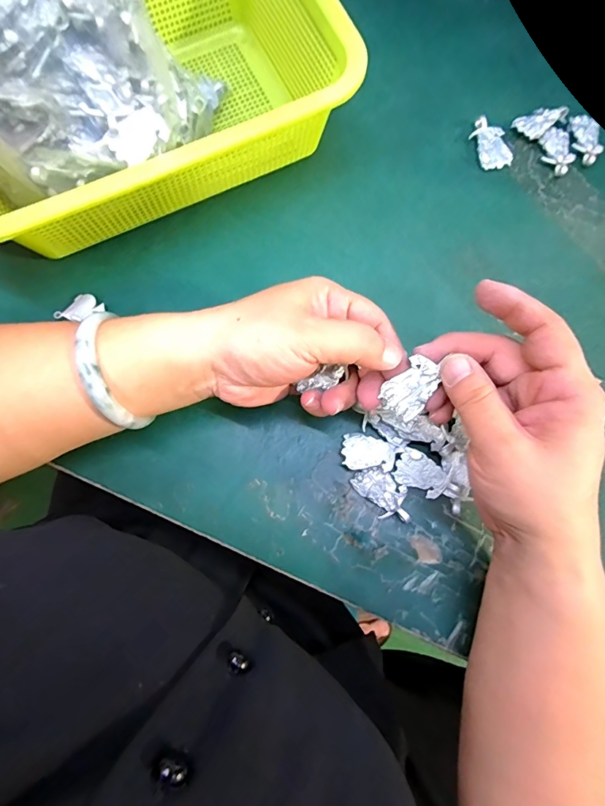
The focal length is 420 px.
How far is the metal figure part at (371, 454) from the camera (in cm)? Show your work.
Edge pixels: (340, 452), (395, 452)
Real size ≈ 3.5 cm
Size in pixels = 395 − 340 = 55 px
Depth = focal length × real size / size in pixels = 420 × 3.5 / 55 = 26.7 cm
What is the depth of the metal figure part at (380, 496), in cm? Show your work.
Edge pixels: (362, 470), (409, 521)
Real size ≈ 4.4 cm
Size in pixels = √((409 − 362)² + (521 − 470)²) = 69 px
Depth = focal length × real size / size in pixels = 420 × 4.4 / 69 = 26.8 cm
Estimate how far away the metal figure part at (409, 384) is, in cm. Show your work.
Edge pixels: (426, 357), (388, 417)
Real size ≈ 3.9 cm
Size in pixels = √((426 − 388)² + (417 − 357)²) = 71 px
Depth = focal length × real size / size in pixels = 420 × 3.9 / 71 = 23.1 cm
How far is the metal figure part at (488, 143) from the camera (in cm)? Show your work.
Edge pixels: (480, 116), (502, 168)
Real size ≈ 4.4 cm
Size in pixels = √((502 − 480)² + (168 − 116)²) = 56 px
Depth = focal length × real size / size in pixels = 420 × 4.4 / 56 = 33.0 cm
